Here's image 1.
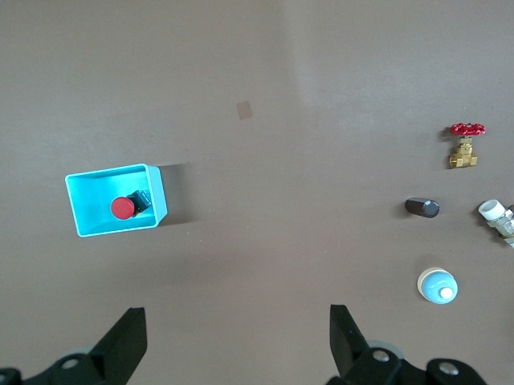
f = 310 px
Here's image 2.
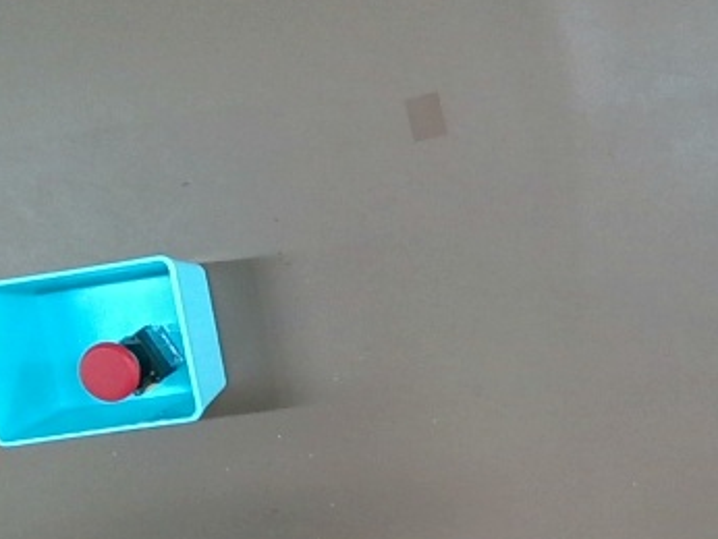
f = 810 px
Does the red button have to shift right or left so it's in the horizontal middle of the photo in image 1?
right
